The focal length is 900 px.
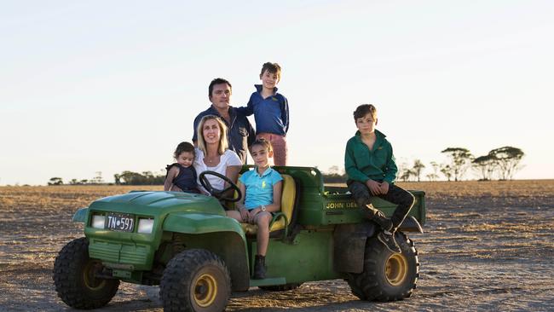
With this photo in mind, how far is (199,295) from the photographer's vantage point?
8.34 meters

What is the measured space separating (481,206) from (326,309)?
24376 mm

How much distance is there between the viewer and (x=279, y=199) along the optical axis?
9461mm

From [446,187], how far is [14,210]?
45.5 meters

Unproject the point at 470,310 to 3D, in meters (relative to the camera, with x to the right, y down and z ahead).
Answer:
(2.04, 1.64, 9.49)

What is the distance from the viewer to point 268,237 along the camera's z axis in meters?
9.05

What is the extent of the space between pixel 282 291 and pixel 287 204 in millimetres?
2203

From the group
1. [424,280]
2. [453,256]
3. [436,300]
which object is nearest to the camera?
[436,300]

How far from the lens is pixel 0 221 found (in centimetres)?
2491

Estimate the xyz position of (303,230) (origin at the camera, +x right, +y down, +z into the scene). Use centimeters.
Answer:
(29, 82, 984)

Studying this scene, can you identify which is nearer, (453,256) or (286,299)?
(286,299)

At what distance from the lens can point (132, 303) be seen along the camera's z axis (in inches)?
396

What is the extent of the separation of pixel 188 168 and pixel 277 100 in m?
2.05

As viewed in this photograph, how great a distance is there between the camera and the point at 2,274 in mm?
12867

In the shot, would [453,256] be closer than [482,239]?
Yes

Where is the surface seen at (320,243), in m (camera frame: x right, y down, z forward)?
(0.48, 0.98, 10.08)

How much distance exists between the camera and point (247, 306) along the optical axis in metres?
10.0

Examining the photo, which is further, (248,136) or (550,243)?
(550,243)

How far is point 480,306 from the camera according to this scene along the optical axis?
385 inches

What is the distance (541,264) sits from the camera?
1423cm

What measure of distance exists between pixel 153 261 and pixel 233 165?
1457 millimetres

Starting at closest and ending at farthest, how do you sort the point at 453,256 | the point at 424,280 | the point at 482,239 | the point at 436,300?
the point at 436,300 < the point at 424,280 < the point at 453,256 < the point at 482,239

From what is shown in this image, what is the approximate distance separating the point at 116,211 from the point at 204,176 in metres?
1.04
